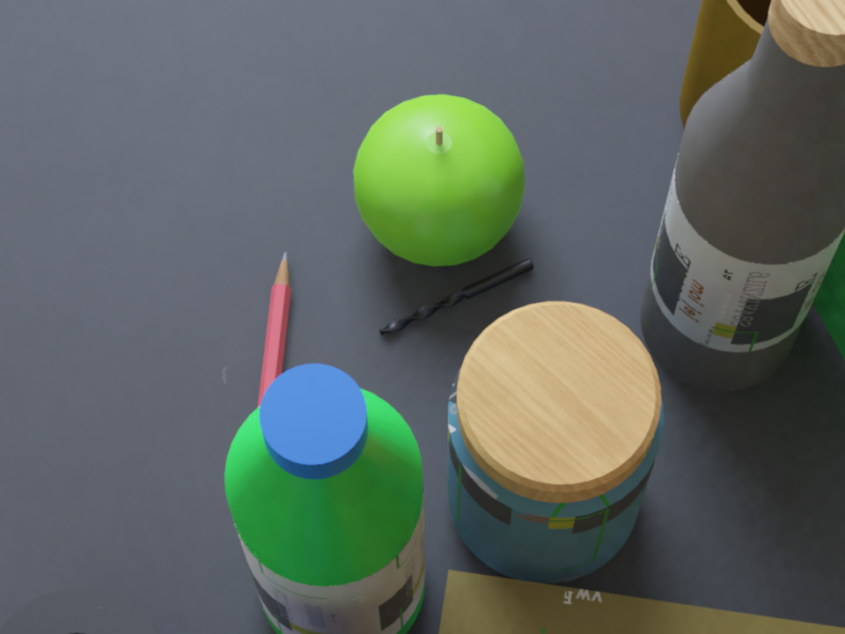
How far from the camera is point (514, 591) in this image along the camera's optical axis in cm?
65.9

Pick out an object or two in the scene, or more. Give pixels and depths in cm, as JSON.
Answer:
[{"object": "jar", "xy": [552, 440], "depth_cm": 59.9}]

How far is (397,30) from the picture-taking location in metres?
0.782

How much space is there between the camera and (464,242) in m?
0.702

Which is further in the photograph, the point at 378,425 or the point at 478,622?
the point at 478,622

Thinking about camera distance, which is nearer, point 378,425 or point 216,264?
point 378,425

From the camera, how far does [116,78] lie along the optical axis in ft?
2.540

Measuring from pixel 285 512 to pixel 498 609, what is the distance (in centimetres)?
13.2

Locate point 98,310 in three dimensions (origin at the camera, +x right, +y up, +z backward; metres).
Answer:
(-0.126, 0.003, -0.734)

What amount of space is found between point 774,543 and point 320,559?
20.8 cm

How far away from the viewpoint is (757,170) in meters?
0.576

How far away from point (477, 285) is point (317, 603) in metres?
0.175

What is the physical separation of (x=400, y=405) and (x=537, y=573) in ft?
0.290

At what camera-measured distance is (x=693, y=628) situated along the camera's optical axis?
65.3 cm

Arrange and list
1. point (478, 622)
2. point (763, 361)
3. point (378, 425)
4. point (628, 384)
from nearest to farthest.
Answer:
point (378, 425) → point (628, 384) → point (478, 622) → point (763, 361)

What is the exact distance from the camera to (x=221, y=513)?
701 mm

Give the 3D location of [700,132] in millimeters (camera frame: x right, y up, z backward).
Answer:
(87, 58, -593)

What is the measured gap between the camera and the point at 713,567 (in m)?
0.692
